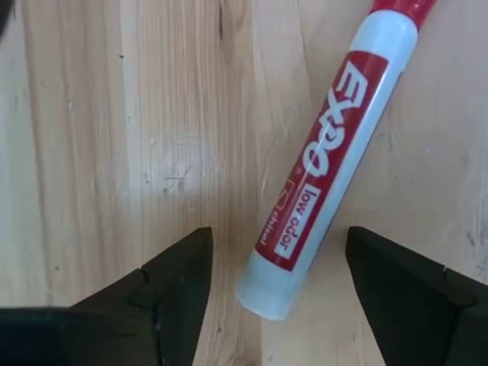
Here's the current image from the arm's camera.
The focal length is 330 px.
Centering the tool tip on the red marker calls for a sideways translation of 0.010 m to the right.
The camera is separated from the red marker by 0.094 m.
